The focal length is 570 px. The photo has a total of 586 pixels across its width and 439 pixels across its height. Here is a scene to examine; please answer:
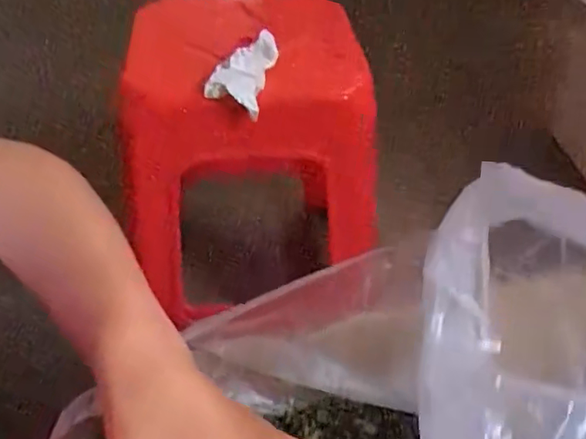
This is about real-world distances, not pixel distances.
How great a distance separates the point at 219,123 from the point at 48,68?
188 millimetres

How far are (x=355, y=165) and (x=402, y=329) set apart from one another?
34.2 centimetres

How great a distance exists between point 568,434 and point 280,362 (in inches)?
7.45

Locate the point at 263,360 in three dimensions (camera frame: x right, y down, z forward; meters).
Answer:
(-0.017, 0.079, 0.317)

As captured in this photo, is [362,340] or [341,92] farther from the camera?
[341,92]

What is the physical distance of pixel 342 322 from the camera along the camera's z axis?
30.6 cm

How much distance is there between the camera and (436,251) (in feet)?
0.758

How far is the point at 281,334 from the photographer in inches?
12.44

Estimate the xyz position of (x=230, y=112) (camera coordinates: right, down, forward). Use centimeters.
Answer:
(-6.7, -11.5, 60.3)

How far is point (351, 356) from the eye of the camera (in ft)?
1.010

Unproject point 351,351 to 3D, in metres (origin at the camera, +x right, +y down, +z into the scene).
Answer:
(0.032, 0.072, 0.307)

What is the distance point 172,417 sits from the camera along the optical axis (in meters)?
0.224

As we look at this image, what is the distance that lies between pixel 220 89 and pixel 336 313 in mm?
353

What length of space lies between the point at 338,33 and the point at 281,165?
6.10 inches

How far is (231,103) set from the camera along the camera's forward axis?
59.3 centimetres

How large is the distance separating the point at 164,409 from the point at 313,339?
0.108m

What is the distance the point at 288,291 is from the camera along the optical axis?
31.5cm

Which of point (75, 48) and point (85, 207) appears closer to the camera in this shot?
point (85, 207)

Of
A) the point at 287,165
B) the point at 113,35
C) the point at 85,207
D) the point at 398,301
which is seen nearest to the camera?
the point at 398,301

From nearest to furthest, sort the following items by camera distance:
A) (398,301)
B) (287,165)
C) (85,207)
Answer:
(398,301) < (85,207) < (287,165)

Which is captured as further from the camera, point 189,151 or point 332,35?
point 189,151

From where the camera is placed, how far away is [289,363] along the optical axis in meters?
0.316

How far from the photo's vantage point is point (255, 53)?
2.035 ft
